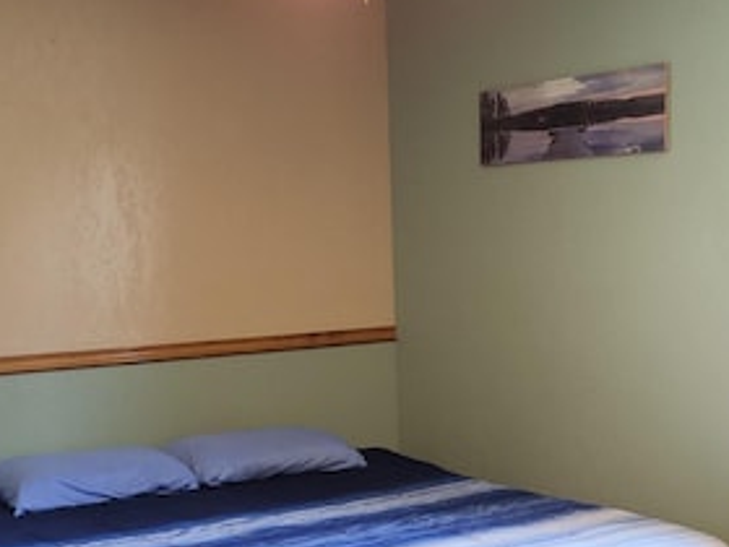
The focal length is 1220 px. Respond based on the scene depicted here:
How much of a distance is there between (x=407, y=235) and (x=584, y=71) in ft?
3.68

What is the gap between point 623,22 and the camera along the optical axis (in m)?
3.90

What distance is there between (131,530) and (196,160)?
1541 millimetres

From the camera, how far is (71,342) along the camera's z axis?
4.24 metres

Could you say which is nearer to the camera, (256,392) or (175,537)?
(175,537)

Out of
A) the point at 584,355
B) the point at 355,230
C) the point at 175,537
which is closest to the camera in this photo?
the point at 175,537

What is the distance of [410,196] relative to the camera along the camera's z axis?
4.87 metres

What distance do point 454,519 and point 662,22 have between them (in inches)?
64.0

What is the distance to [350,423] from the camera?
15.9ft

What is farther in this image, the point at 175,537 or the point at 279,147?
the point at 279,147

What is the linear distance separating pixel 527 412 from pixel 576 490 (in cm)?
35

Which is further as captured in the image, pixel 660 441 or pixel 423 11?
pixel 423 11

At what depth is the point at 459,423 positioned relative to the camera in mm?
4640

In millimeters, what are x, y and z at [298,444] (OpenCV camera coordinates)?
(-233, 599, 4264)

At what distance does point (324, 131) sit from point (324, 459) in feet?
4.33

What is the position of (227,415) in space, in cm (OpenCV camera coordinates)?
(-51, 53, 456)

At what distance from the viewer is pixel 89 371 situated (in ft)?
14.0

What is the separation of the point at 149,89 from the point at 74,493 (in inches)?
58.1

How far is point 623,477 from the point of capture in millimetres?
3925

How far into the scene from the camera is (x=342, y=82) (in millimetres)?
4856

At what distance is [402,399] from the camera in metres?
4.96

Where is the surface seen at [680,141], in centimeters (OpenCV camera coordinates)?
(95, -39, 371)

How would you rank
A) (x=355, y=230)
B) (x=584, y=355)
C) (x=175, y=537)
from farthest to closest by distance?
1. (x=355, y=230)
2. (x=584, y=355)
3. (x=175, y=537)
